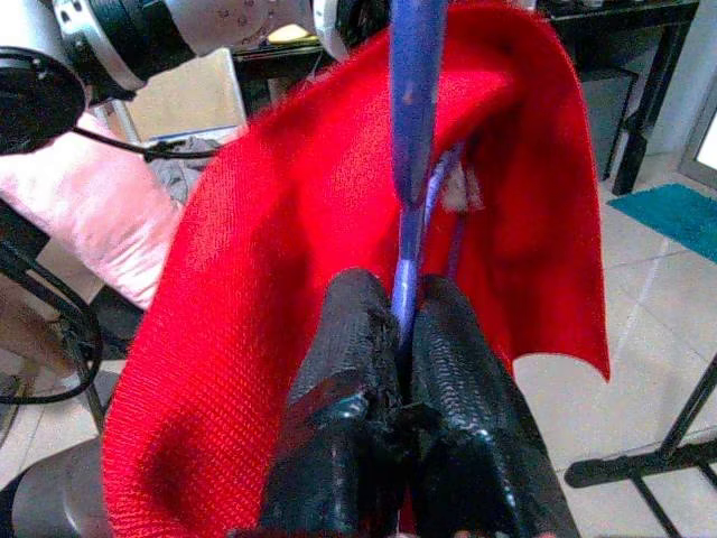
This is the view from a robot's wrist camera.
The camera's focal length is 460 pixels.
Query: How far off is the surface at (28,83) from the surface at (128,165) (meters)?
Result: Approximately 0.651 m.
Query: I'm trying to tell which is farther from the camera, the surface at (429,101) or the surface at (128,165).
Result: The surface at (128,165), it's more distant.
Query: Which sits closer to the camera, the surface at (28,83) or the surface at (124,164), in this frame?
Result: Closer: the surface at (28,83)
Query: What is the distance between the surface at (610,445) and the surface at (145,268), measured point to point (meters)?
Result: 0.967 m
